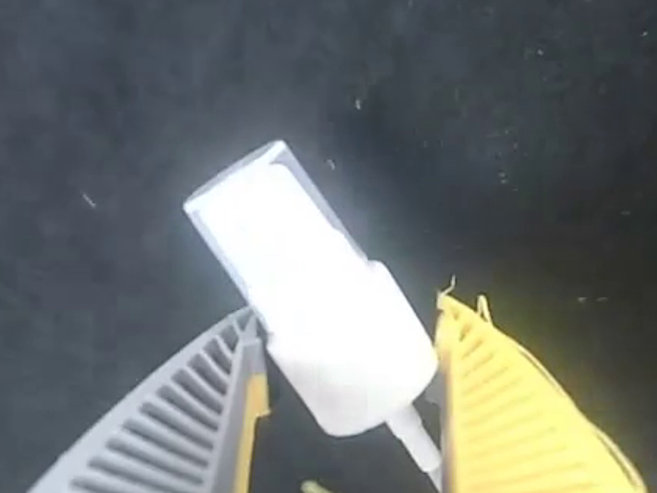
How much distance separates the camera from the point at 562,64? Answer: about 0.13 metres
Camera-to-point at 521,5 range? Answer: about 0.13 metres
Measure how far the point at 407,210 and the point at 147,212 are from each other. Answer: about 0.05 metres
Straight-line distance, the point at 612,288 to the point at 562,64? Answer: about 0.05 metres
